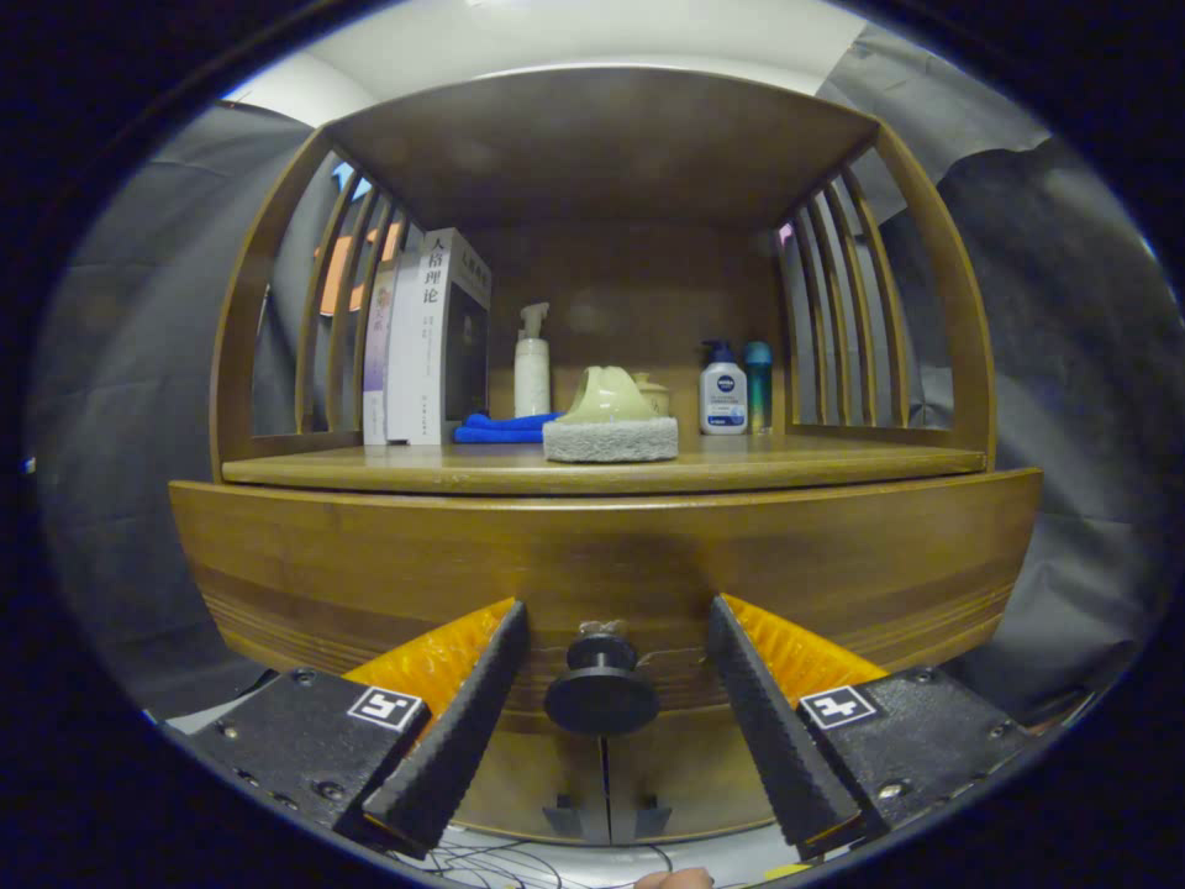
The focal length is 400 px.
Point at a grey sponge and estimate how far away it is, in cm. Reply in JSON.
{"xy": [623, 440], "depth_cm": 19.6}
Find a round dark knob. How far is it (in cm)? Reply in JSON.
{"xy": [601, 701], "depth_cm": 10.4}
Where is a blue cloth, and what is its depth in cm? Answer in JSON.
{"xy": [480, 430], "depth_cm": 37.2}
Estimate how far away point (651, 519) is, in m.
0.154
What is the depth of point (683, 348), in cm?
52.1
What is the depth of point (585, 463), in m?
0.198
